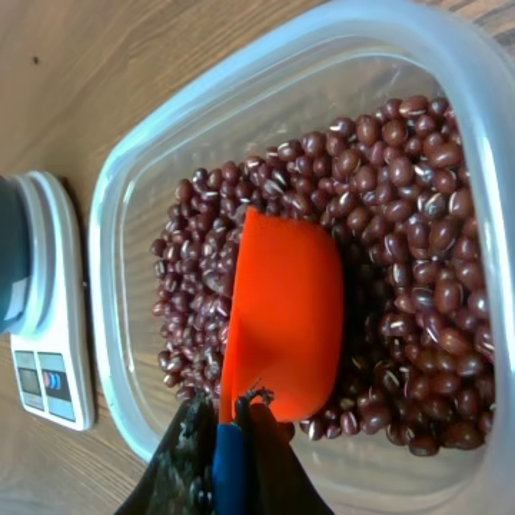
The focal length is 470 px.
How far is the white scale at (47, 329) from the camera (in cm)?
40.1
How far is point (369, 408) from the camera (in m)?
0.126
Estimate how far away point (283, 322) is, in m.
0.117
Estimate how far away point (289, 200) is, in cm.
15.3
